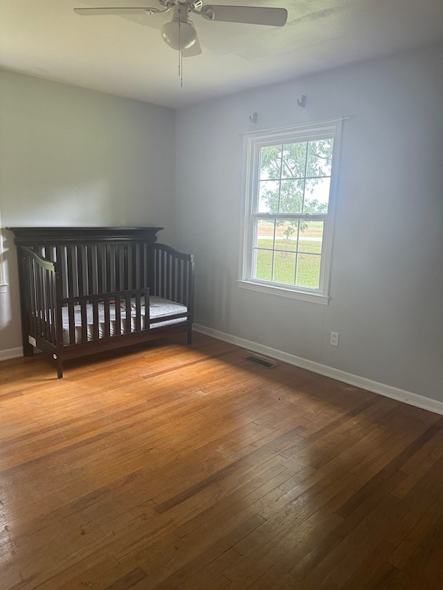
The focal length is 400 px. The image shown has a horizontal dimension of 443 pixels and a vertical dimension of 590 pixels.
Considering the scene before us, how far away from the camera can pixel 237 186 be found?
156 inches

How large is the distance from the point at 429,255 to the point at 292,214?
1206 millimetres

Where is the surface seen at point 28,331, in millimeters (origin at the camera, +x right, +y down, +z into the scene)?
(-1722, 327, 3596)

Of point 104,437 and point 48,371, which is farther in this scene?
point 48,371

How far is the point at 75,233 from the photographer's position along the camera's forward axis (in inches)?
146

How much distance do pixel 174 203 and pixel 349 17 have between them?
2783 mm

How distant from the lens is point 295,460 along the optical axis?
2.20m

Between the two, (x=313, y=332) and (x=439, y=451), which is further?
(x=313, y=332)

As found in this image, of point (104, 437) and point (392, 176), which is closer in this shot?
point (104, 437)

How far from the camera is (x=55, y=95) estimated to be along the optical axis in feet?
11.8

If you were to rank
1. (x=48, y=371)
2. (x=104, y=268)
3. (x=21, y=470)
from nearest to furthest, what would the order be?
1. (x=21, y=470)
2. (x=48, y=371)
3. (x=104, y=268)

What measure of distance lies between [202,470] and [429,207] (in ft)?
7.23

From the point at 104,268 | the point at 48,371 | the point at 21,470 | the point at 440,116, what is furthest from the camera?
the point at 104,268

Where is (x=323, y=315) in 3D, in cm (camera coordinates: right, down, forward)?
(86, 17, 340)

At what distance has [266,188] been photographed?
3.76 meters

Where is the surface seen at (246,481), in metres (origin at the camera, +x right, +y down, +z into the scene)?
(0.12, 0.93, 2.02)

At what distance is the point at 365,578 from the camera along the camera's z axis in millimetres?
1499

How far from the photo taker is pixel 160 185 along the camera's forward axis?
14.8ft

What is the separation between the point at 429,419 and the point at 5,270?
11.5 feet

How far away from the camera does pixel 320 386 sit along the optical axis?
10.4ft

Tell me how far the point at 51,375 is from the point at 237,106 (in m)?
2.94

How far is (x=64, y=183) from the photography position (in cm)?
377

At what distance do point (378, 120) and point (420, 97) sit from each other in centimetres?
29
